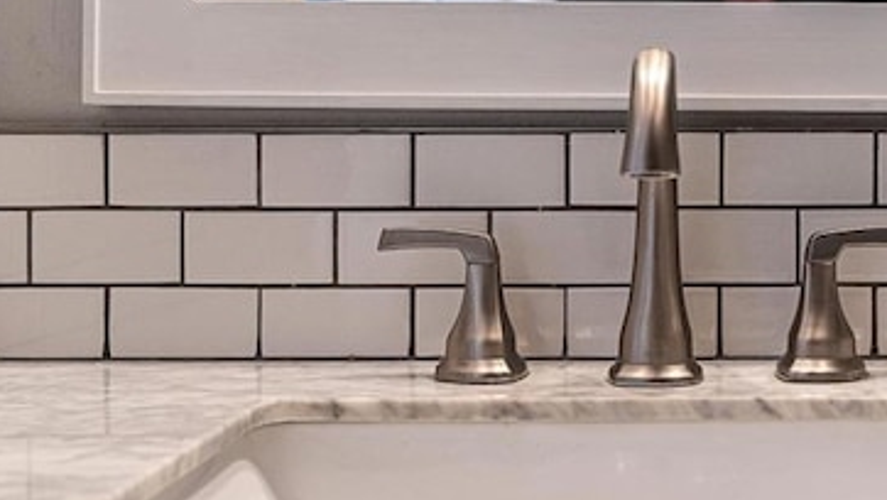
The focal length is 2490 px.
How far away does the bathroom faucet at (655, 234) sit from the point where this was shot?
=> 138.0 centimetres
